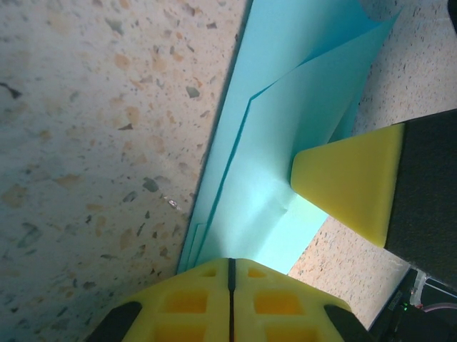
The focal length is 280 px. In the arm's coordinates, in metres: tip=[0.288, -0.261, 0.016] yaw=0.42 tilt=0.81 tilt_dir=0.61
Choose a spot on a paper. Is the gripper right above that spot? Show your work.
Paper: at (307, 55)
Going straight down, the gripper lands at: (218, 263)
Offset right in the picture ≈ 0.044 m
Offset up in the picture ≈ 0.070 m
Picture right, in the arm's axes = (cos(yaw), sin(yaw)) = (cos(0.42), sin(0.42)) = (0.913, 0.408)
Picture up, in the arm's axes = (-sin(yaw), cos(yaw)) = (-0.408, 0.913)
Move = offset right × picture right + offset up × picture up = 0.044 × (0.913, 0.408) + 0.070 × (-0.408, 0.913) = (0.012, 0.082) m
New position = tip + move = (0.288, -0.261) + (0.012, 0.082) = (0.300, -0.179) m
Length of the move = √(0.012² + 0.082²) = 0.083 m
Lined up (within 0.02 m)? 0.083 ≥ 0.02, so no
